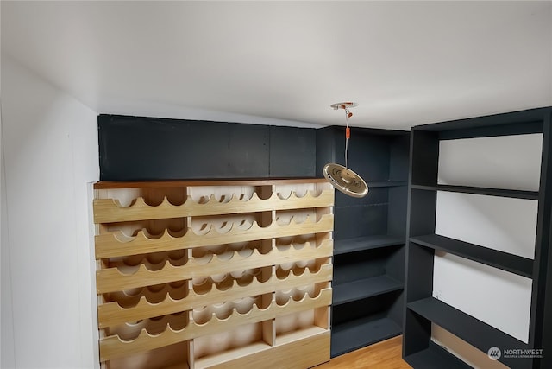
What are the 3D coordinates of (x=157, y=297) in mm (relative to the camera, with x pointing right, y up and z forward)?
(-704, -671, 1630)

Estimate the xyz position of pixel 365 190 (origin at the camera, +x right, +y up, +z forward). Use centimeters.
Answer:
(40, -3, 122)

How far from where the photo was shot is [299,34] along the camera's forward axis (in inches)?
21.6

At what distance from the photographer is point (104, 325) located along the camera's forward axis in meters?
1.40

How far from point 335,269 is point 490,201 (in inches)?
46.2

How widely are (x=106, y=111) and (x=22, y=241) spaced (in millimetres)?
1014

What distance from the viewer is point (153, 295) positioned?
163 cm

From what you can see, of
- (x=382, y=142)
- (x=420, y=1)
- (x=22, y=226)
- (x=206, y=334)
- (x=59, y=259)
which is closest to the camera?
(x=420, y=1)

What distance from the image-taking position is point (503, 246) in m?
1.64

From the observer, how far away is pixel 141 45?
1.99ft

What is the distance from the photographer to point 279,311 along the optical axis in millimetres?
1808

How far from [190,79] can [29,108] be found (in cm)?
43

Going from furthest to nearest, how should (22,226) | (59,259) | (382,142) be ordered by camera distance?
(382,142), (59,259), (22,226)

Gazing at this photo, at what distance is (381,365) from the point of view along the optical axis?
193 centimetres

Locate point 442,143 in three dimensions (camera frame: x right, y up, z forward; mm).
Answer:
(1204, 293, 1981)

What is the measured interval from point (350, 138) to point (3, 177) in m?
2.06

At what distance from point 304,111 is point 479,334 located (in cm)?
166

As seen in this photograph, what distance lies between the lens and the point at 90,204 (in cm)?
133

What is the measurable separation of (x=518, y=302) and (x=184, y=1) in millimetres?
2141

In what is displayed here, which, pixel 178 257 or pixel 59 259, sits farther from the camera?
pixel 178 257

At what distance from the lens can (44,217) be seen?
2.63 feet

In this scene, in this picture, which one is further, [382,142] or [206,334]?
[382,142]
